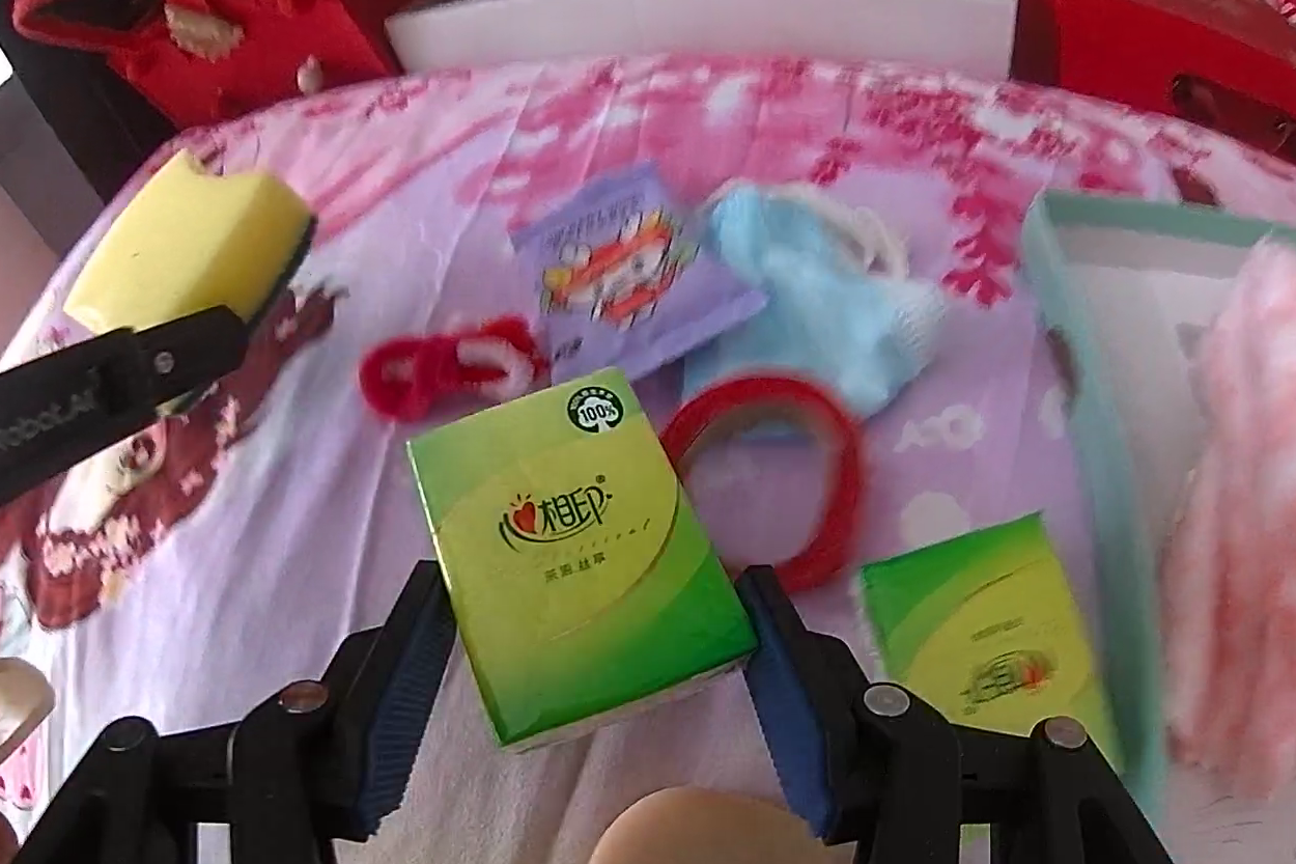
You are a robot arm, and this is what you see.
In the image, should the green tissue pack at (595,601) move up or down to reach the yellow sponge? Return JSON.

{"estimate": "up"}

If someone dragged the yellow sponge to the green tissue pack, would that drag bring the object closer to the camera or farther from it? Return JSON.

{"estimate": "closer"}

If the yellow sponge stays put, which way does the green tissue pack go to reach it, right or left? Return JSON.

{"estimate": "left"}

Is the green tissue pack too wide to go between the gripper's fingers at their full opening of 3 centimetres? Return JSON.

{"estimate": true}

